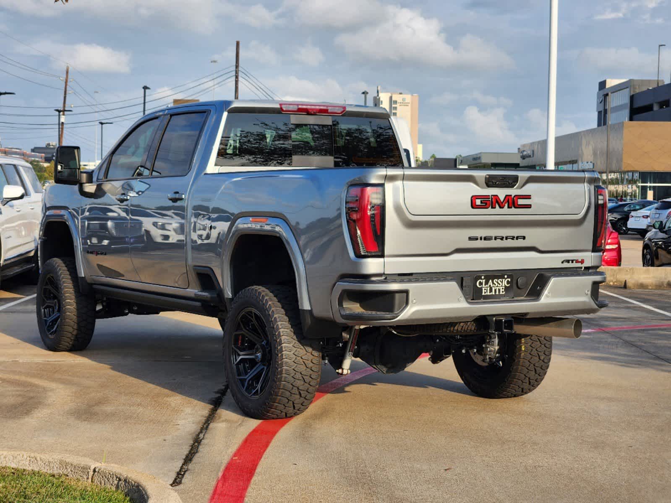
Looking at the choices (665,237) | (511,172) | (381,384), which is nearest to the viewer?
(511,172)

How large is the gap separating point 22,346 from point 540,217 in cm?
550

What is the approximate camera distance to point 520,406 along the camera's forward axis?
6402 millimetres

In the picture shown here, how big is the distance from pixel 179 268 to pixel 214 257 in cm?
56

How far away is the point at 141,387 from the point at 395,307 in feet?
8.93

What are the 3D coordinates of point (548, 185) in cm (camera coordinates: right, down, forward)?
(133, -41, 551)

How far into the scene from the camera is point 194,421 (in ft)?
19.0

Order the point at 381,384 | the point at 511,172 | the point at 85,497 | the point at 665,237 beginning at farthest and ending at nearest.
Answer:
the point at 665,237 → the point at 381,384 → the point at 511,172 → the point at 85,497

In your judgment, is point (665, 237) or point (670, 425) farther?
point (665, 237)

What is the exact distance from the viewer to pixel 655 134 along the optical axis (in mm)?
65875

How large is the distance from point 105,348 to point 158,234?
2.27 metres

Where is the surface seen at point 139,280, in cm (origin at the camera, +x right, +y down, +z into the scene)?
(-162, 24, 733)

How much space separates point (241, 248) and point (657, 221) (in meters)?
15.0

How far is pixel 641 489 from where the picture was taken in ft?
14.8

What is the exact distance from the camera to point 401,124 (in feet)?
28.0

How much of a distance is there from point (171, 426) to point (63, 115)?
6989 centimetres

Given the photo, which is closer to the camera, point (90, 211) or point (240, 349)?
point (240, 349)

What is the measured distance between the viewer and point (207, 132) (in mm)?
6766

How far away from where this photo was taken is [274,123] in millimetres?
6941

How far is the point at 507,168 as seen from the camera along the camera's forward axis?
5.60 metres

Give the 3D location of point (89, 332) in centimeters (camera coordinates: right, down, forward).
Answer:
(-228, 75, 822)

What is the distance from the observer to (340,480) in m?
4.62

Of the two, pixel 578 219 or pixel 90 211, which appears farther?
pixel 90 211
